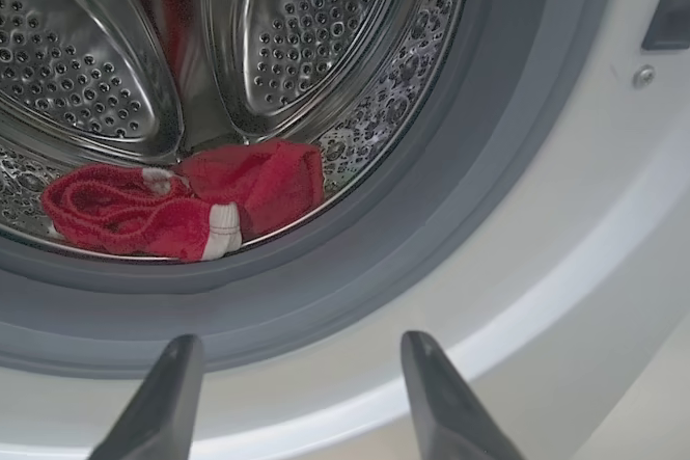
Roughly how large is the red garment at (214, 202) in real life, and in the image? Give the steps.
Actual size ~ 14.5 cm
Opposite edges: (54, 225), (322, 188)
Size in the image = sqrt((322 - 54)**2 + (225 - 188)**2) = 271 px
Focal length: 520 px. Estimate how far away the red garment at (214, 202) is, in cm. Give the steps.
Depth = focal length * actual size / size in the image = 520 * 14.5 / 271 = 27.8 cm
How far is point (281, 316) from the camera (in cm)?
24.1
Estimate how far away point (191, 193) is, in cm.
29.3
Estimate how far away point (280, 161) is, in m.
0.280
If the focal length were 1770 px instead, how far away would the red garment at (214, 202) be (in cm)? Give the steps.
Depth = focal length * actual size / size in the image = 1770 * 14.5 / 271 = 94.7 cm
